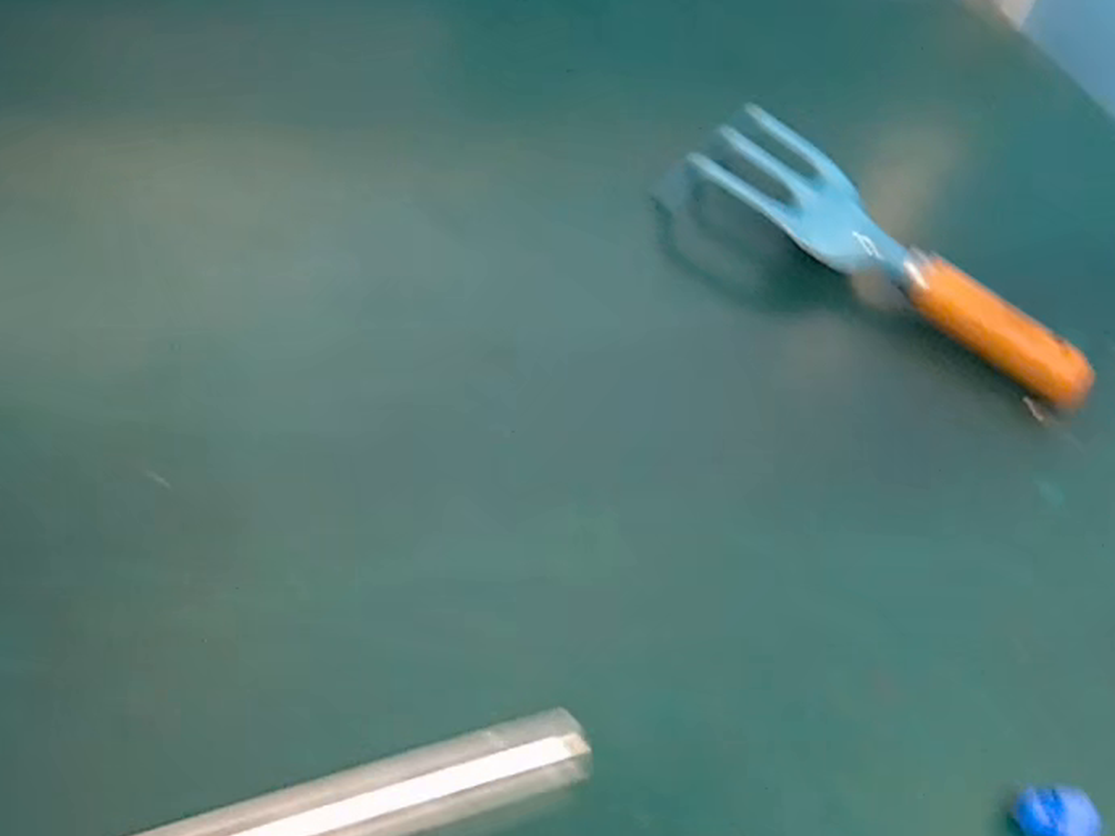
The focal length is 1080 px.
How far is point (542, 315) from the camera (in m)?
0.377
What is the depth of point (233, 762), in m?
0.250
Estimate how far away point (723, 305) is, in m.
0.415
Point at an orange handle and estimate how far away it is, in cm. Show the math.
Position in the image: (986, 325)
Endpoints: (906, 271), (1086, 393)
Size in pixels = sqrt((1086 - 906)^2 + (393 - 271)^2) = 217 px
Physical size: about 8.8 cm
Depth = focal length * physical size / size in pixels = 1080 * 8.8 / 217 = 43.8 cm
